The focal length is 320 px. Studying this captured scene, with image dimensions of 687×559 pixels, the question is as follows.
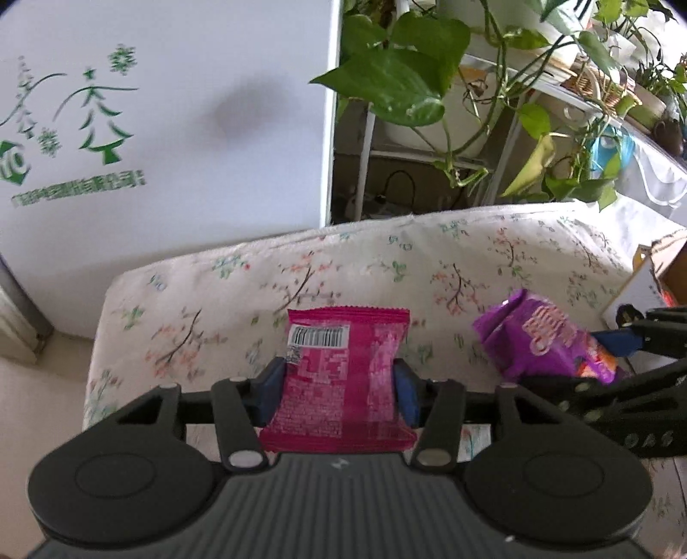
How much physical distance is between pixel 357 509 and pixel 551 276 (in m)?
0.286

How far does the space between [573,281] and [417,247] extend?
163 mm

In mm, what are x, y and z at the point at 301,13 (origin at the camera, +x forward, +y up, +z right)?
(138, 164, -23)

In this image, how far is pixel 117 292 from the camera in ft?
0.684

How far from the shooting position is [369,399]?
0.424ft

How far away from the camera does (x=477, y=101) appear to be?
20.9 cm

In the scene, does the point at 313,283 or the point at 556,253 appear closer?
the point at 313,283

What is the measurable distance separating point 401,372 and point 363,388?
1.9cm

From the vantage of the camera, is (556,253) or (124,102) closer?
(124,102)

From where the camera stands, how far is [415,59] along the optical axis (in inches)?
5.33

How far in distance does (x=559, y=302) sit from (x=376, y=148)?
37.6 cm

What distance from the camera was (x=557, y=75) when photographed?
21.7 centimetres

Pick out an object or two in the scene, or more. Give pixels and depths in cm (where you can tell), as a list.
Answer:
- floral-covered table [206, 293]: 21.4 cm
- purple packet [545, 340]
- pink snack packet [344, 370]

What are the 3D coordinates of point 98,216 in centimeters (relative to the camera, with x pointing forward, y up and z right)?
(24.4, 7.2, -23.7)

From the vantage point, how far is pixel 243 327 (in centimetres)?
19.6

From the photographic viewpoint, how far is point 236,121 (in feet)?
0.633

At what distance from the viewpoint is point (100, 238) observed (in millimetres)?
266

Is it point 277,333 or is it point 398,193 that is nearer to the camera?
point 277,333
